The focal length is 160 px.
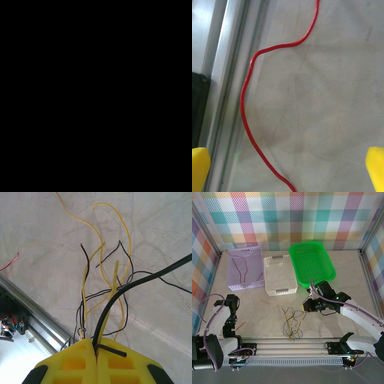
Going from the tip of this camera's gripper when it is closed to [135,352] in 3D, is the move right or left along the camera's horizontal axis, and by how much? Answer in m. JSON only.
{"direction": "right", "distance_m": 0.018}

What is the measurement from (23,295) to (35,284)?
0.060 metres

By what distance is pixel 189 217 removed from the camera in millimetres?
177

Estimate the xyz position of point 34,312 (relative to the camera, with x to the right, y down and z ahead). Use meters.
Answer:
(-0.148, 0.060, 0.376)

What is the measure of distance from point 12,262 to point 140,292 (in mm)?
368

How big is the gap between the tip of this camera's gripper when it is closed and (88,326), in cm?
18.7

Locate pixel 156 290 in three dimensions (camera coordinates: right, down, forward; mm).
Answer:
(79, 3, 204)

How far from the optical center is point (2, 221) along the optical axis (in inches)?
17.56

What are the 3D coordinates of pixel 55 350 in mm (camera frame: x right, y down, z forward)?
(-88, 136, 339)

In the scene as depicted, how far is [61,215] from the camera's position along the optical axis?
0.984 ft

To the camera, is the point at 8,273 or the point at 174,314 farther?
the point at 8,273

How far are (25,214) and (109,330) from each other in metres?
0.334

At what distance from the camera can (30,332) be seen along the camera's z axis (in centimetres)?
39.5

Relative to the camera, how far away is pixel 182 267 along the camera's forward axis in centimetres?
18.5

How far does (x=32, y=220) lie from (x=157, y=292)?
0.316 m

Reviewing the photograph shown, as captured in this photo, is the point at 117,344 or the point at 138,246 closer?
the point at 117,344

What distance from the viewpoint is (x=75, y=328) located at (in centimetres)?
29.7

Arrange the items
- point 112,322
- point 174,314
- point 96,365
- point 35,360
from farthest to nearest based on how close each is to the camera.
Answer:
point 35,360
point 112,322
point 174,314
point 96,365

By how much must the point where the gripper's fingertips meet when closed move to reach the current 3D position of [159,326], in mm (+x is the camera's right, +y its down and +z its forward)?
(82, 14, 111)

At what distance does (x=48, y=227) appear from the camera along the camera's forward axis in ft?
1.061

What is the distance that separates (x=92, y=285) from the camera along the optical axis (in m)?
0.265

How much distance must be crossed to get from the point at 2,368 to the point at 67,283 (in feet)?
1.425

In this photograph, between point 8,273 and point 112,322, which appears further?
point 8,273

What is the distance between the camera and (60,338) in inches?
12.80

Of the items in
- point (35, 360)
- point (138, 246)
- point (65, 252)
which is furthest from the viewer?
point (35, 360)

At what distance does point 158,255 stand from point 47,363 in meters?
0.183

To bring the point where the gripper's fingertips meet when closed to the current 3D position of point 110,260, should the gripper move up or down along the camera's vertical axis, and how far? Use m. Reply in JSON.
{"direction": "up", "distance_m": 0.077}
